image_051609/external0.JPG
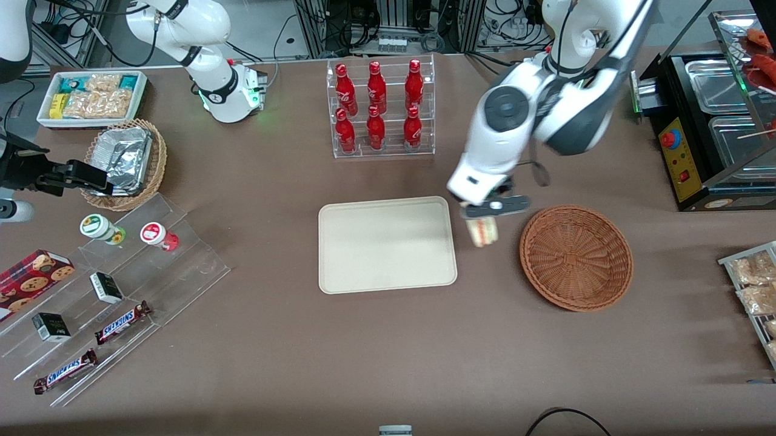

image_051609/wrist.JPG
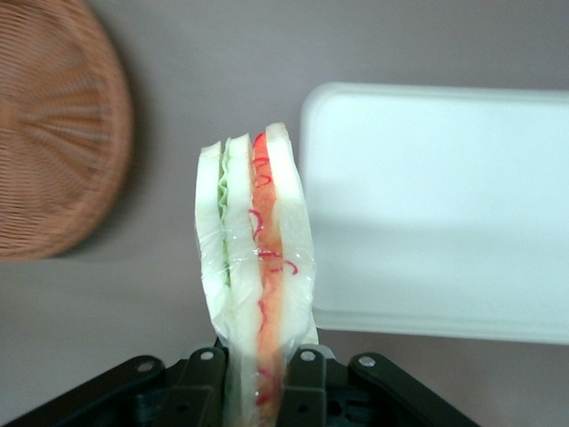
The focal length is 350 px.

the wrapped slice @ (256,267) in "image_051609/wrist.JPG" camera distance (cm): 13.4
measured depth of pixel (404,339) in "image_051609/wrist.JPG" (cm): 40.6
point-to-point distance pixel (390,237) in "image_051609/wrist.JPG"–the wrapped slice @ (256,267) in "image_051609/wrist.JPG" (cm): 27.8
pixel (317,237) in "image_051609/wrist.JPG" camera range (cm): 38.5
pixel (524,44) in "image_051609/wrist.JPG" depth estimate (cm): 33.7
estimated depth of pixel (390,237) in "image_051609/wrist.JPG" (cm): 38.1
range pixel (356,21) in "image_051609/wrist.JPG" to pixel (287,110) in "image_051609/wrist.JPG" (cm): 10.9
